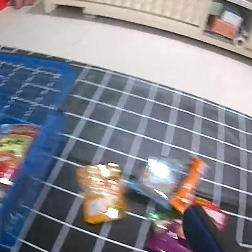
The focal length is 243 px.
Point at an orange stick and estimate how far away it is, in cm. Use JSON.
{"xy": [187, 183], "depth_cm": 33.0}
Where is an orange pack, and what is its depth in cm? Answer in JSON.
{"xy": [102, 191], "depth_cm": 34.4}
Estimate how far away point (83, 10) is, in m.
1.69
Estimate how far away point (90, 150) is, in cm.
39.4
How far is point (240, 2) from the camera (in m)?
1.09
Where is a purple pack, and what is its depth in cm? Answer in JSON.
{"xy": [171, 250], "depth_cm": 27.5}
